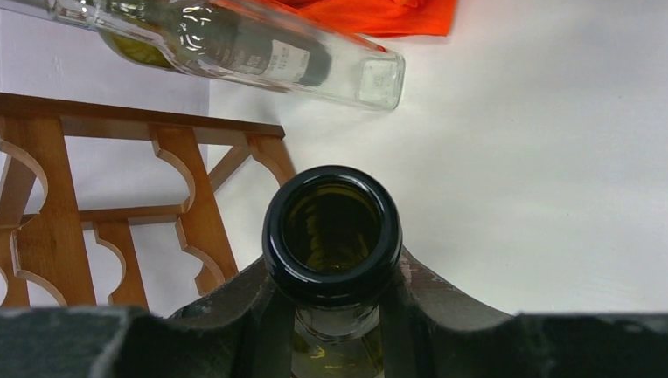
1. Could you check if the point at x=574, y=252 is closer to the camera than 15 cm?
No
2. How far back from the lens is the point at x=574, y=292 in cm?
25.8 cm
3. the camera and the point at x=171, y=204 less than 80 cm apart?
Yes
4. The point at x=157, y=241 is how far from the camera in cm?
56.1 cm
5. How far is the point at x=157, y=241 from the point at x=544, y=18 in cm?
54.4 cm
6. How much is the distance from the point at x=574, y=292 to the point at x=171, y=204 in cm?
50.1 cm
